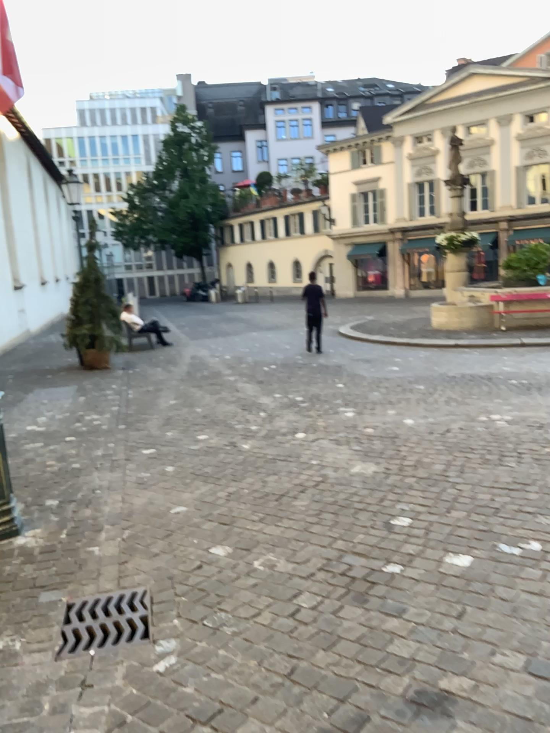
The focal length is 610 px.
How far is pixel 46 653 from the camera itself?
239cm

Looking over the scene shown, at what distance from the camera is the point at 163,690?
2094 mm

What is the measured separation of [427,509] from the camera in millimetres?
3635

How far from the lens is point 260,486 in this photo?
4.27 metres

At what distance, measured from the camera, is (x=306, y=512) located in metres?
3.73

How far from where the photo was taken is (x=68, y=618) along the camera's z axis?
2.65 m

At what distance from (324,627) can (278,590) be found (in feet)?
1.23

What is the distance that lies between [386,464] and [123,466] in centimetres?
211

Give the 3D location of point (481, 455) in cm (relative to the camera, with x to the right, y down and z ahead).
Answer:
(156, 73, 461)

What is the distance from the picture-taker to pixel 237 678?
84.1 inches

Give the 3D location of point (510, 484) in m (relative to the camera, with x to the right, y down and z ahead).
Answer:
(1.52, 0.81, 3.96)

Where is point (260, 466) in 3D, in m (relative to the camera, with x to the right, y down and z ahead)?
(-0.10, 0.84, 4.74)

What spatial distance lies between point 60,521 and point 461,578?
96.6 inches

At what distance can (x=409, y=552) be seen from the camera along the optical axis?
121 inches

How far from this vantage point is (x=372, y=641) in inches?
91.2

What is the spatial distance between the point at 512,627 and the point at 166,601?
1.45 metres

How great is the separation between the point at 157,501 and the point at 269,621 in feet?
5.93
